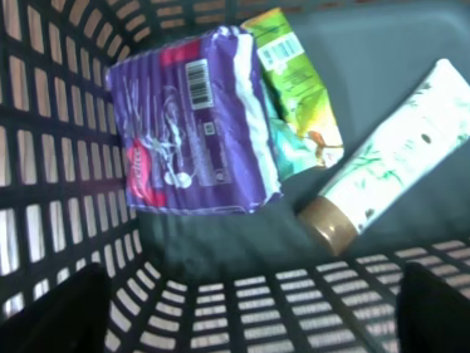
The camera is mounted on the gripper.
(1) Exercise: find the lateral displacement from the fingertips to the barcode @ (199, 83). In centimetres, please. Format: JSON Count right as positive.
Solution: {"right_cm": -3.2}
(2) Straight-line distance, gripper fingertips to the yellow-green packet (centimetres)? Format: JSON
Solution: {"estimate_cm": 25.6}
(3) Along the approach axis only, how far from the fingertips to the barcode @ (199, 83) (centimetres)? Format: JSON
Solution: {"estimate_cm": 19.9}
